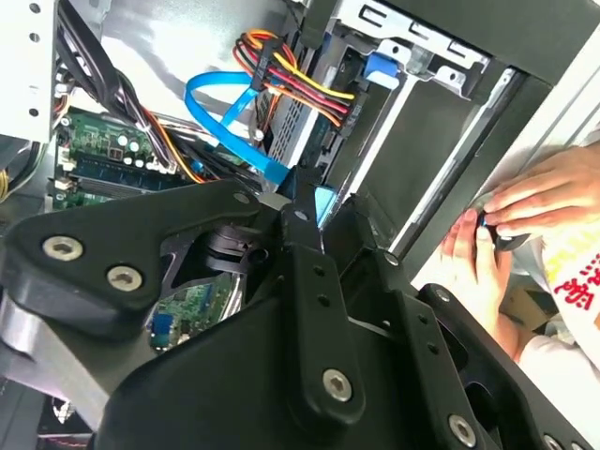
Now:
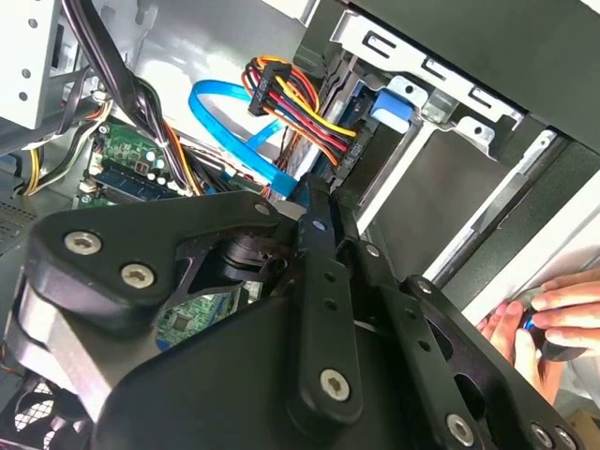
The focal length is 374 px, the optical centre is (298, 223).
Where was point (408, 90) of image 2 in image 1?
[394, 50]
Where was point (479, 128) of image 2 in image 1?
[453, 75]
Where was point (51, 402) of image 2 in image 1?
hidden
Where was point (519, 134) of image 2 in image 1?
[487, 76]
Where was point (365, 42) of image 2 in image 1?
[360, 16]
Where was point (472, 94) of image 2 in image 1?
[449, 48]
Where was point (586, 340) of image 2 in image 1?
[528, 228]
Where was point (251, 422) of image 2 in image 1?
on the gripper
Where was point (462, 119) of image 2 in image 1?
[440, 69]
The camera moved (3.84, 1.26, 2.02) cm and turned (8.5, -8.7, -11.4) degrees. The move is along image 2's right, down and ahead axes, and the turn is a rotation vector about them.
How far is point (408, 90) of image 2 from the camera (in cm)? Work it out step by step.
Match in image 1: (394, 50)
Lens distortion: small
Without the rotation = (394, 50) rotated by (-8.5, 8.7, 11.4) degrees = (478, 133)
Parallax in x = 478 − 408 = 70 px
Pixels from centre = 478 − 298 = 180 px
Depth = (focal length × move right − pixels from centre × move ahead) / parallax = (374 × 3.84 − 180 × 2.02) / 70 = (1436.16 − 363.6) / 70 = 1072.56 / 70 = 15.3 cm
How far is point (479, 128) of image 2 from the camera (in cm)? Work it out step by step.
Match in image 1: (453, 75)
Lens distortion: small
Without the rotation = (453, 75) rotated by (-8.5, 8.7, 11.4) degrees = (539, 166)
Parallax in x = 539 − 479 = 60 px
Pixels from centre = 539 − 298 = 241 px
Depth = (focal length × move right − pixels from centre × move ahead) / parallax = (374 × 3.84 − 241 × 2.02) / 60 = (1436.16 − 486.82) / 60 = 949.34 / 60 = 15.8 cm
